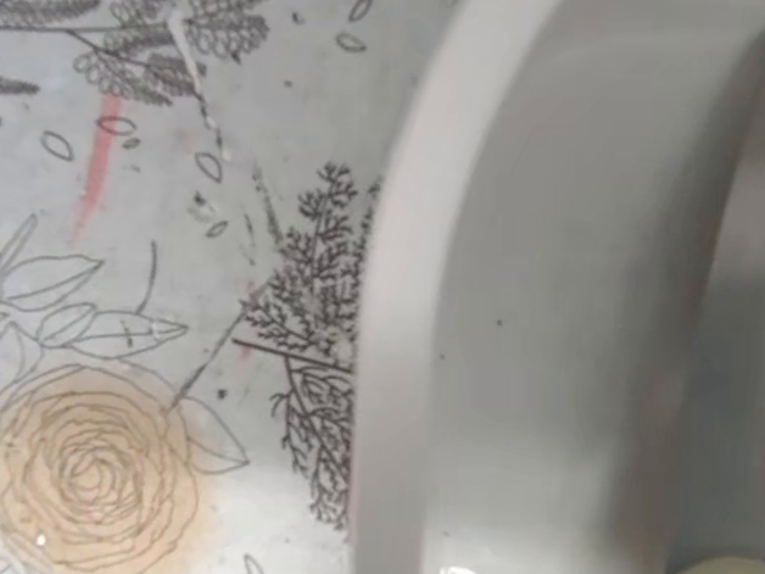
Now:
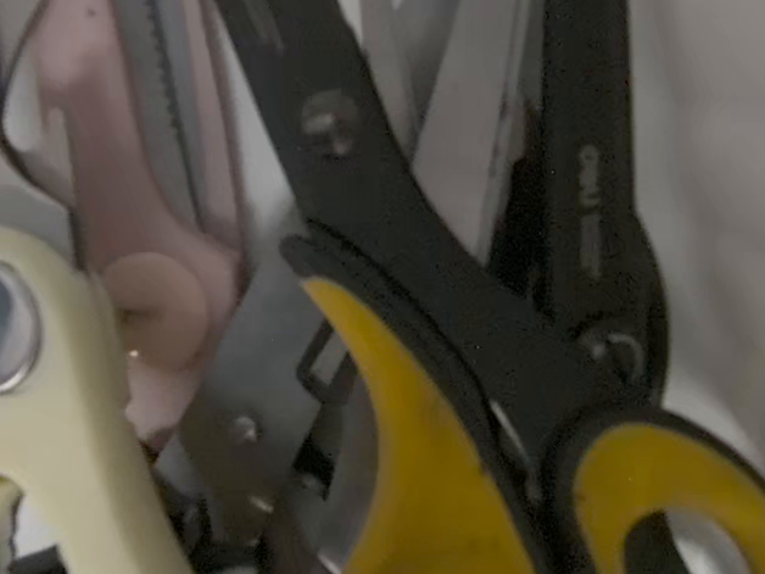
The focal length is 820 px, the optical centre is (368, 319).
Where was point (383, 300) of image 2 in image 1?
moved
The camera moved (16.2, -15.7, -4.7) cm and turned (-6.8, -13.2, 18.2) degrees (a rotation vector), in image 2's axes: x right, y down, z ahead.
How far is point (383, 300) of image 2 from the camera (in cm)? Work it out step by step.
In image 1: it moved, so can't triangulate
Depth by eye: about 9.2 cm
